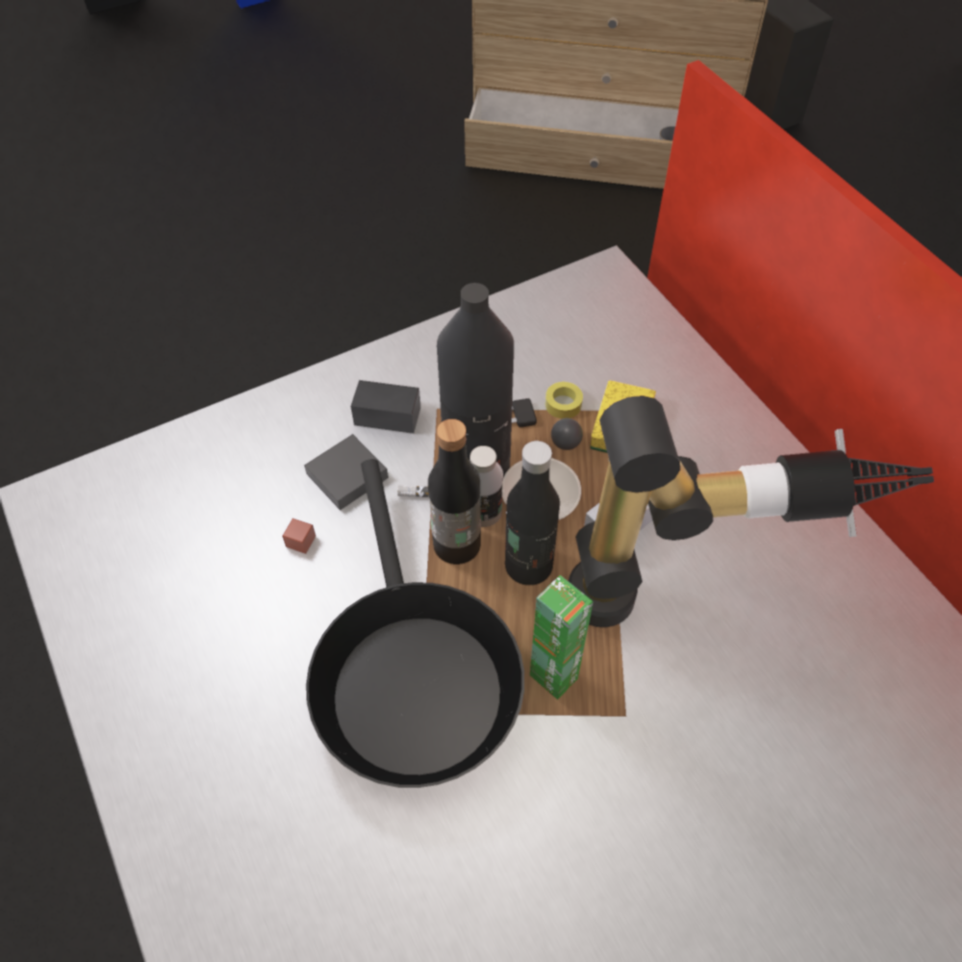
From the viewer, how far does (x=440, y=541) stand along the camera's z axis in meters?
1.143

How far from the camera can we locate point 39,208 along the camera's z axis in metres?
2.804

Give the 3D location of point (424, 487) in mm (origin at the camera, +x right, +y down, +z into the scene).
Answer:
(-72, 8, 1226)

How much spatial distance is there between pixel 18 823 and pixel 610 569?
54.29 inches

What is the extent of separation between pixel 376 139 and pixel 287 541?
2141 millimetres

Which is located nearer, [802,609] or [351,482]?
[802,609]

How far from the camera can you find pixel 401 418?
127.1 centimetres

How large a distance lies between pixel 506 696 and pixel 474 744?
0.202 feet

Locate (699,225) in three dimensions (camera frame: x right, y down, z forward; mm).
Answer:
(330, -385, 1436)

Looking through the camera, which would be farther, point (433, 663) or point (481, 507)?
point (481, 507)

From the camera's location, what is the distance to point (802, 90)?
2.909 meters

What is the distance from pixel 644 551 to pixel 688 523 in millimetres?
185

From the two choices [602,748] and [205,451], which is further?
[205,451]

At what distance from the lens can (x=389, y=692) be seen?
1077 mm

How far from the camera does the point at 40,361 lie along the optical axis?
2458mm

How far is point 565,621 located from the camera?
92.2 cm

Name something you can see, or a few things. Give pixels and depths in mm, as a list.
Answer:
- bottle (478, 374): 1049 mm

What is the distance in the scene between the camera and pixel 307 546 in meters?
1.182
